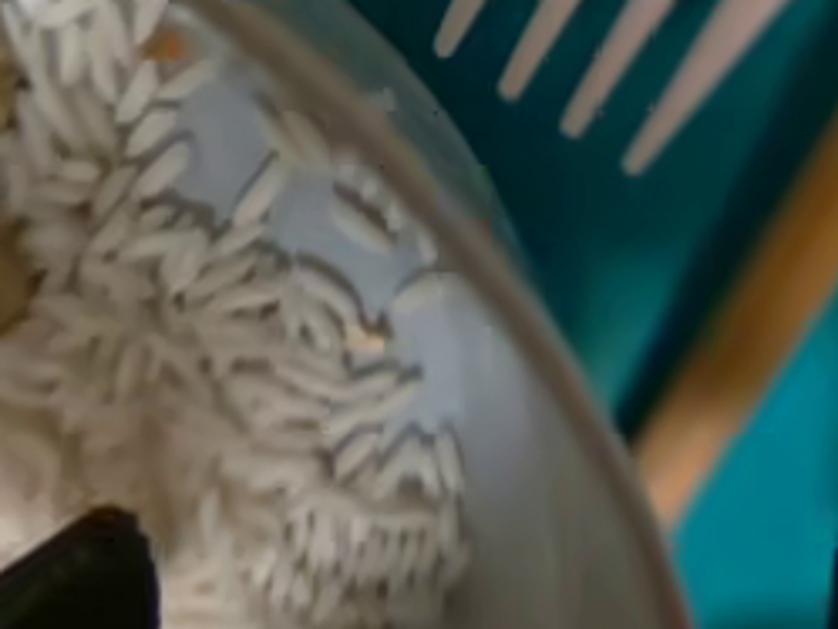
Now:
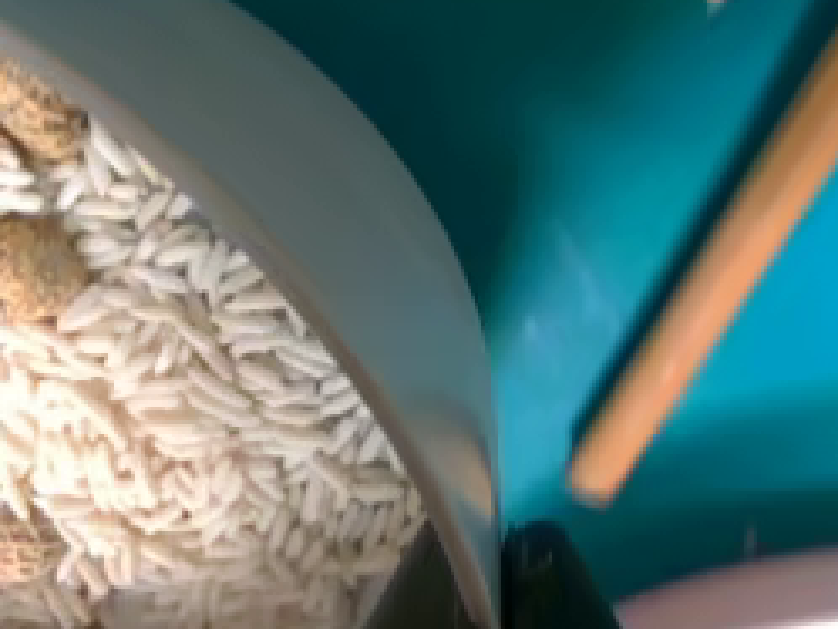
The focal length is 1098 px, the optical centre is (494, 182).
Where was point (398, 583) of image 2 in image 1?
on the gripper
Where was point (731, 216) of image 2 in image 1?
[662, 426]
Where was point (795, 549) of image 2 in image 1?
out of view
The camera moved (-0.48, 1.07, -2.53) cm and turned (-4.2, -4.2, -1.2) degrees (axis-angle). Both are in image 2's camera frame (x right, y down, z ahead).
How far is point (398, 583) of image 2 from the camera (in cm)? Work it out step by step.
Match in image 1: it moves with the camera, so can't triangulate
Estimated depth ~ 7.9 cm
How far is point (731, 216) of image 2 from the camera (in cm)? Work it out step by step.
Match in image 1: (662, 426)
Lens distortion: small
Corrected for the turn = (662, 426) rotated by (4.2, 4.2, 1.2) degrees = (738, 350)
Disparity in y = 350 - 216 = 134 px
Pixels from centre = 350 - 182 = 168 px
Depth = (focal length * move down - pixels from centre * move ahead) / disparity = (1098 * 1.07 - 168 * (-2.53)) / 134 = (1174.86 - (-425.04)) / 134 = 1599.9 / 134 = 11.9 cm
